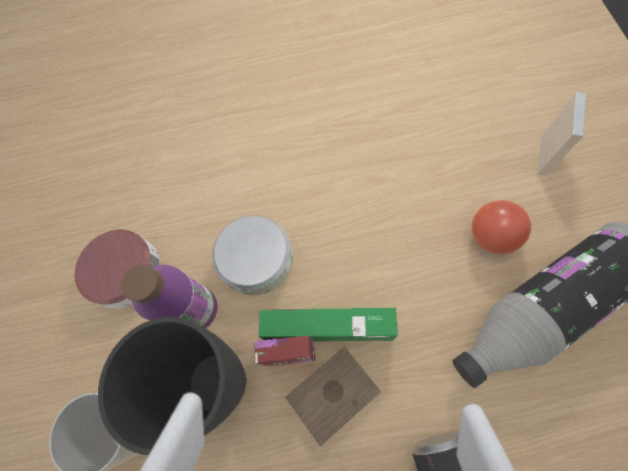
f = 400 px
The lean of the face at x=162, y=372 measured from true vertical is 8 degrees.
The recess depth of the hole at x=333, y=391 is 0.4 in.
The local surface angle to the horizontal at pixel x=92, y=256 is 0 degrees.
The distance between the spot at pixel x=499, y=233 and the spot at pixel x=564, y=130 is 5.3 in.
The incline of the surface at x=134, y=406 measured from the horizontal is 85 degrees.
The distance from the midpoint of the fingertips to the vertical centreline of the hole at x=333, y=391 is 0.4 in.
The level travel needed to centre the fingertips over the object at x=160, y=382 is 5.1 in.
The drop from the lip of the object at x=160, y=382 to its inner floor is 5.1 in.
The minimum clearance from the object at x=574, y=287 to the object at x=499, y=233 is 1.1 in.
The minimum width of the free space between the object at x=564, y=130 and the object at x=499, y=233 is 2.8 in.
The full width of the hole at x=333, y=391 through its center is 0.8 in.
